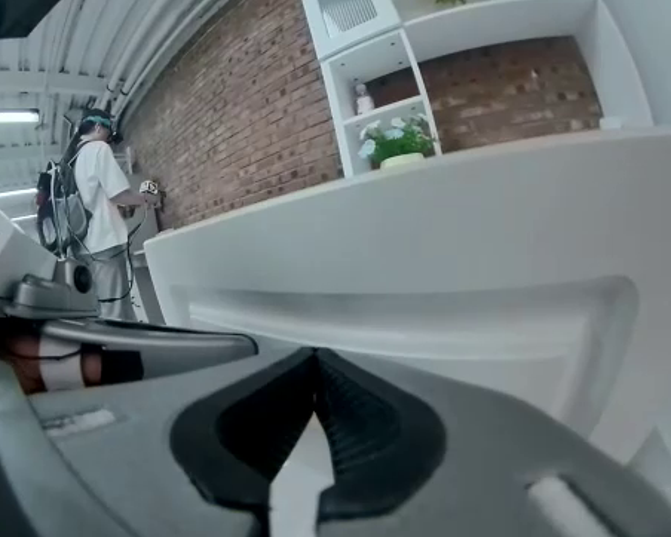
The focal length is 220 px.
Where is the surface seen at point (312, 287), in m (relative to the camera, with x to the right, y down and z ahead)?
(-0.011, 0.009, 0.108)

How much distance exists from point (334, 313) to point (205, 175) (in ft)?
5.67

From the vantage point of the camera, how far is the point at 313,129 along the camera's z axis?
97.3 cm

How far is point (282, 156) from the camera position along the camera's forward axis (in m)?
1.09

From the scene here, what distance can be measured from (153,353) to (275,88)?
54.59 inches

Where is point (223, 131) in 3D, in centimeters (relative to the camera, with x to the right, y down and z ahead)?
(-74.0, -89.9, 120.2)

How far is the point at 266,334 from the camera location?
0.431ft

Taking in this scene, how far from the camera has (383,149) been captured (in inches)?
19.09

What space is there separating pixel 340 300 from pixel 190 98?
6.825 feet

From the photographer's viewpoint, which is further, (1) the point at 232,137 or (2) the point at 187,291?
(1) the point at 232,137

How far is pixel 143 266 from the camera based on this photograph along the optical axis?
1.09m

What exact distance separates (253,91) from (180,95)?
0.93m

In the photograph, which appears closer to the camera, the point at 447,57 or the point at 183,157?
the point at 447,57

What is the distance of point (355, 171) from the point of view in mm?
674

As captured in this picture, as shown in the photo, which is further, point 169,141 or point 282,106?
point 169,141

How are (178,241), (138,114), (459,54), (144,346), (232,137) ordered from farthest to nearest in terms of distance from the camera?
(138,114) → (232,137) → (459,54) → (178,241) → (144,346)

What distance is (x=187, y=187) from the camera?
1.51 meters

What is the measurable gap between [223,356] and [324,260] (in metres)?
0.07

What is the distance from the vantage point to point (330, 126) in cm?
93.7

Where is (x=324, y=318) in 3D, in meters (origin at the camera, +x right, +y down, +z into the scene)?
(-0.006, 0.025, 0.115)

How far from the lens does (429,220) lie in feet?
0.25

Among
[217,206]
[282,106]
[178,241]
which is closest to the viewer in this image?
[178,241]

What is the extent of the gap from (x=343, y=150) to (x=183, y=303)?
2.120 ft
